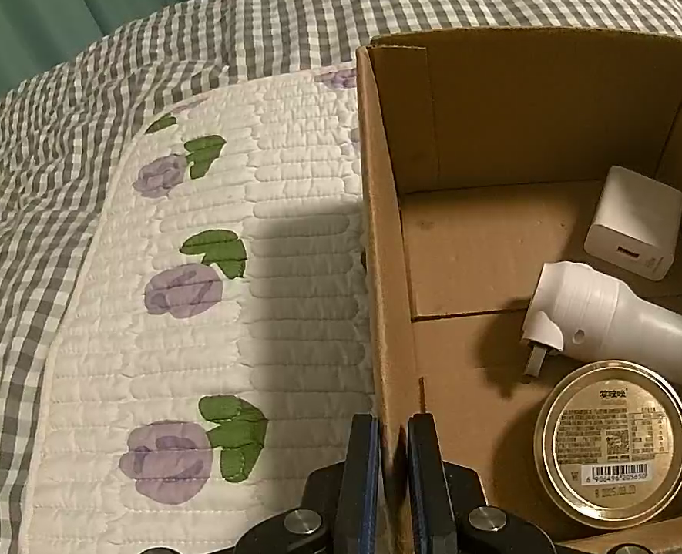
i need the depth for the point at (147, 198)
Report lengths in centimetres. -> 30.5
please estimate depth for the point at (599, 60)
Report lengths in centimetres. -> 19.0
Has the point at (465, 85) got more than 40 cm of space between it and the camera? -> No
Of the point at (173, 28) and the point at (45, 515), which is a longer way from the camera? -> point at (173, 28)
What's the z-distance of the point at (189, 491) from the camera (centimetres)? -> 18.0
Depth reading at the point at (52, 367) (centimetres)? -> 22.7
